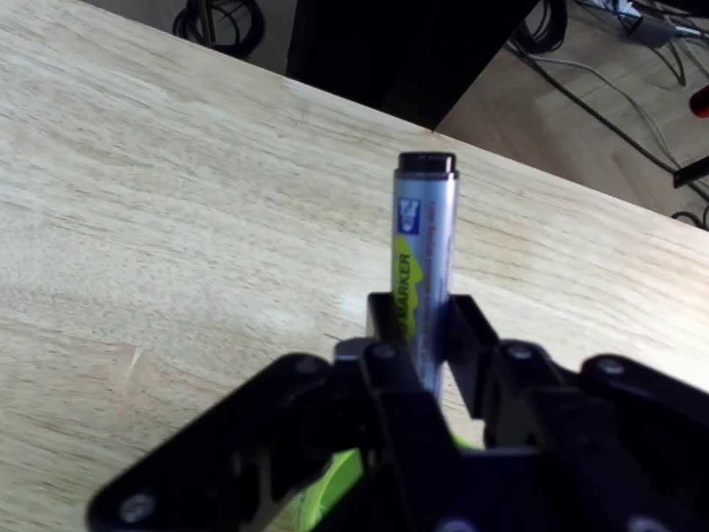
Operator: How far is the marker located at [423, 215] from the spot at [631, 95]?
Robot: ~129.8 cm.
